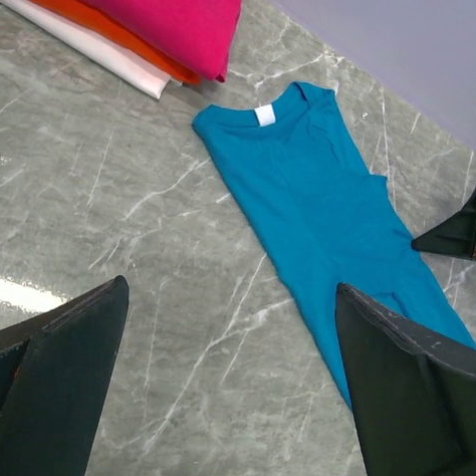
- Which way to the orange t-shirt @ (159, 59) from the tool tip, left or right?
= left
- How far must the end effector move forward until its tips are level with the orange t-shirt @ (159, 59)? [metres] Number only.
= 0.322
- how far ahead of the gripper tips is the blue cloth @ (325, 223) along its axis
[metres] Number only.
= 0.250
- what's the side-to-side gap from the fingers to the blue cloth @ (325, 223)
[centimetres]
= right by 10.2
